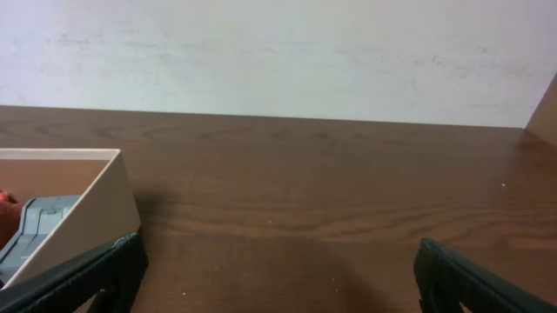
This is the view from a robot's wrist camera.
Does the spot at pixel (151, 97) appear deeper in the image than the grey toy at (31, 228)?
Yes.
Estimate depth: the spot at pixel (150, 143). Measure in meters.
Approx. 0.490 meters.
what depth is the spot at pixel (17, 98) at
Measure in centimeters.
Approx. 59.7 centimeters.
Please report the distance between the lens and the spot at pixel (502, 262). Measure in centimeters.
Approx. 30.2 centimeters.
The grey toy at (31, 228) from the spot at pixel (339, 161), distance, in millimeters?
Approx. 390 millimeters.
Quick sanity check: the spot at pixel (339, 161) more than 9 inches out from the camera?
Yes.
